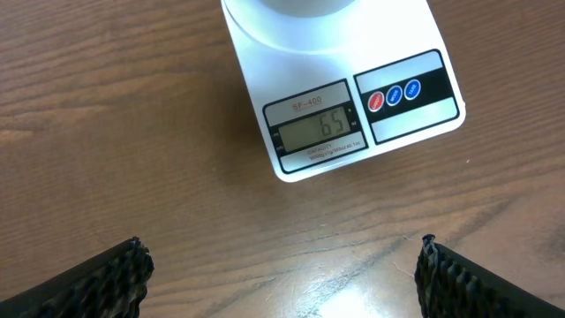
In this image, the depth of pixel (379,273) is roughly twenty-two centimetres.
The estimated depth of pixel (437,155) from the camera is twenty-three centimetres.
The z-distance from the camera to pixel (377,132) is twenty-two centimetres.
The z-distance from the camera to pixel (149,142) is twenty-four centimetres.
